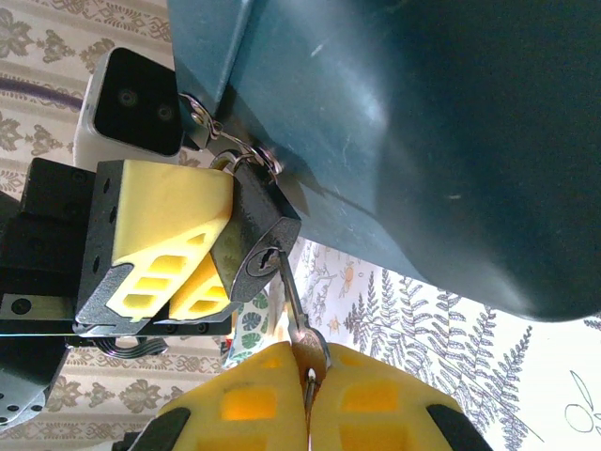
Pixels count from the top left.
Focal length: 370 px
Estimate the distance between the camera and the spot at (100, 305). Tell me briefly. Roughly 12.1 cm from the viewpoint.
Figure out the depth difference between the spot at (547, 360) and the closer spot at (195, 95)
Tell me briefly. by 2.6 cm
Give the 3D distance separating the spot at (195, 95) and the spot at (501, 321). Answer in a sentence. It comes to 14.0 cm.
Please tell me the depth of the spot at (159, 344) as seen from the camera. Answer in a sentence. The spot at (159, 344) sits about 19.5 cm away.
Taking 30 cm as the threshold, is the spot at (80, 299) beyond it from the camera? Answer yes or no. no
Tell me how far into the scene the spot at (205, 399) sits, measured from the camera. Tell me briefly. 6.5 cm or so.
Along the viewing direction, how far away is the spot at (501, 321)? Tell me briefly. Roughly 14.6 cm.
If you measured straight from the spot at (547, 360) to the spot at (100, 305) with a ruler, what would you get? Answer in a sentence. They're about 15.3 cm apart.
